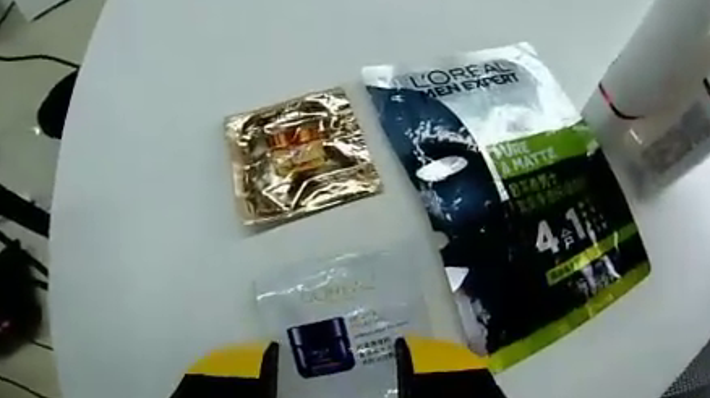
To keep the larger dark sachet at <509, 190> from colliding with the crinkled gold foil sachet at <302, 157>, which sideways direction in the image should it not be moved, right or left?
left
If the larger dark sachet at <509, 190> were slid straight toward the crinkled gold foil sachet at <302, 157>, would it move left or right across the image?
left
